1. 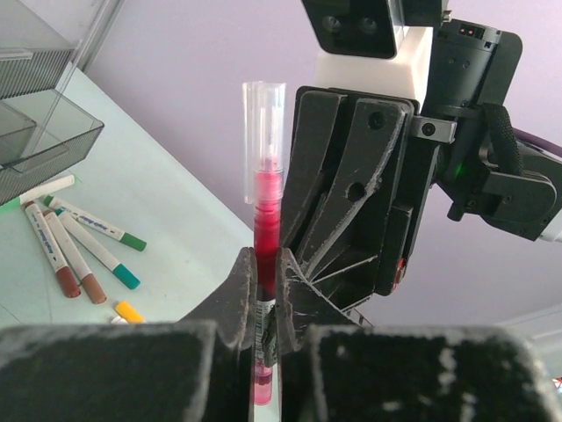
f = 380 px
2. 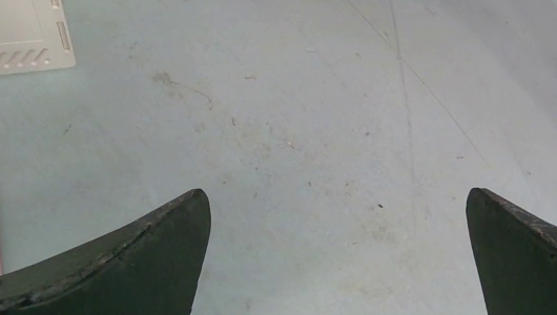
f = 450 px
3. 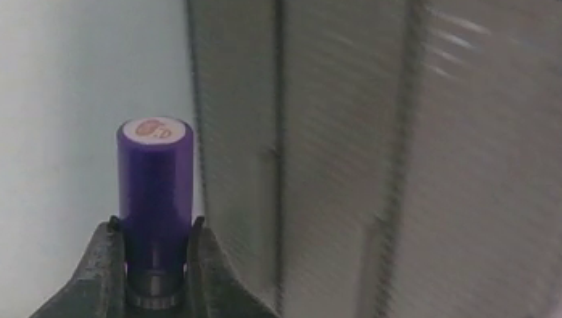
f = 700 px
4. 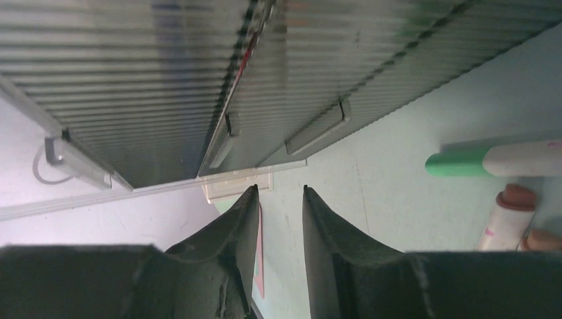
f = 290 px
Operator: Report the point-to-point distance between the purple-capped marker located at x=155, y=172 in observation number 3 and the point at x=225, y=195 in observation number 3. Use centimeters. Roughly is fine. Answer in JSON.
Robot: {"estimate_cm": 17}
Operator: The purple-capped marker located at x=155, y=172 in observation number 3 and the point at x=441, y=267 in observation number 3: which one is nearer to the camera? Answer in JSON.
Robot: {"estimate": "purple-capped marker located at x=155, y=172 in observation number 3"}
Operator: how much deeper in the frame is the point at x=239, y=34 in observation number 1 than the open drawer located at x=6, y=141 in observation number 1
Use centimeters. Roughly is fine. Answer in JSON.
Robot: {"estimate_cm": 31}
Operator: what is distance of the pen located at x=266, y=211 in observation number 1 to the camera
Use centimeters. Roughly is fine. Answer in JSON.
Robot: {"estimate_cm": 13}
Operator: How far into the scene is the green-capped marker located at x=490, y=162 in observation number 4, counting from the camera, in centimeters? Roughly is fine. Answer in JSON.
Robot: {"estimate_cm": 12}
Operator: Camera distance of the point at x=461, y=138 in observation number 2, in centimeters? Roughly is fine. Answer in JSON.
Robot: {"estimate_cm": 33}
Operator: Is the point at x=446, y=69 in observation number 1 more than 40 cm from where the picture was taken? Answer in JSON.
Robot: {"estimate": false}
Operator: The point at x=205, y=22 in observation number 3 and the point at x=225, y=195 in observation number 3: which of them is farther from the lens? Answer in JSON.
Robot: {"estimate": "point at x=225, y=195 in observation number 3"}
